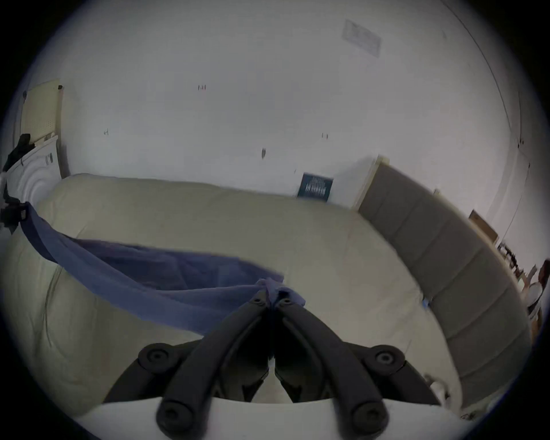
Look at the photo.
Input: Looking at this photo, would you say the spot at pixel <362, 168> is nearer to the camera than the spot at pixel <306, 291>? True or false?
Output: False.
Input: Looking at this photo, would you say the spot at pixel <230, 94> is nearer to the camera than the spot at pixel <206, 252>? True or false?
Output: False.
Input: Looking at this photo, would you say the spot at pixel <383, 312> is nearer to the camera than the spot at pixel <132, 214>? True or false?
Output: True.
Input: how far between the spot at pixel <132, 214> and the spot at pixel <362, 168>
I need it in cm.
Output: 109.7 centimetres.
Input: Work out how far the spot at pixel <369, 246> is from the camera's viewpoint. I need it in cm.
Output: 55.1 centimetres.
Input: Estimate, in the real 3D scene, the distance from the spot at pixel <230, 94> to the spot at pixel <383, 312>. I need it in cm.
Output: 94.9 centimetres.
